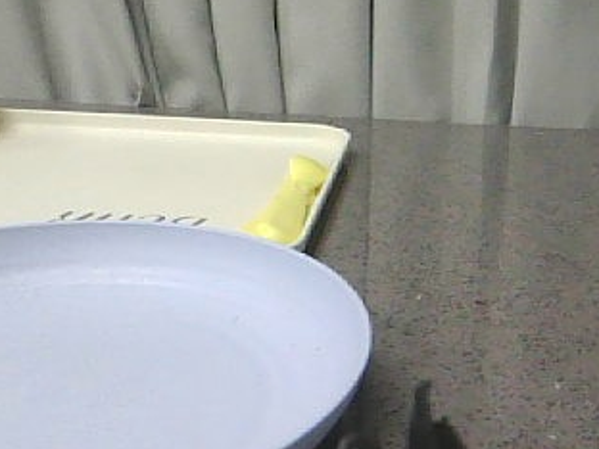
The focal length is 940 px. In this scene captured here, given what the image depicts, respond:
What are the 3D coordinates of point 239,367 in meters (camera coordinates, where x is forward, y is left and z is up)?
(0.354, 0.022, -0.053)

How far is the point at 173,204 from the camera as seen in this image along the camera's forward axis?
554 mm

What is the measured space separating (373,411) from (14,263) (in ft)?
0.59

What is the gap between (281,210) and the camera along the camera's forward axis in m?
0.50

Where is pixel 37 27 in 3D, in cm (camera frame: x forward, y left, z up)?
(80.3, 21.2, 16.0)

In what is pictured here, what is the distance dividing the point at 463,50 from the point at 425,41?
32 mm

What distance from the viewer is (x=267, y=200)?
559mm

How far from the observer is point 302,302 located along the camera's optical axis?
372mm

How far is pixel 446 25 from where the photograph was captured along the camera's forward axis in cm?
74.1

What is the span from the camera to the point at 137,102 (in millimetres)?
791

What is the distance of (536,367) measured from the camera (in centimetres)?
36.2

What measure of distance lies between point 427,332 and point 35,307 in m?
0.16

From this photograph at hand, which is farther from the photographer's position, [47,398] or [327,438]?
[47,398]

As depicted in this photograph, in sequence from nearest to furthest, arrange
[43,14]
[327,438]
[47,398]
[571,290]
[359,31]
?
[327,438] < [47,398] < [571,290] < [359,31] < [43,14]

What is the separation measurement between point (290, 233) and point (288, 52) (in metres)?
0.33

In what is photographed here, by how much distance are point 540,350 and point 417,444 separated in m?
0.28

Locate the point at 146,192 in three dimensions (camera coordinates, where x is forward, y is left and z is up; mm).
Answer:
(575, 90, 19)

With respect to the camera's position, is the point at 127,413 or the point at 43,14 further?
the point at 43,14

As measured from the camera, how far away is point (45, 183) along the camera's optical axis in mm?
592

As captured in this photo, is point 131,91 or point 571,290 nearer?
point 571,290

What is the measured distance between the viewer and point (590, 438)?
31.3 centimetres

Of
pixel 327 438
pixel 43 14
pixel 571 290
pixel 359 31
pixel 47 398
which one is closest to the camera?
pixel 327 438

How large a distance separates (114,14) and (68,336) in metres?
0.43
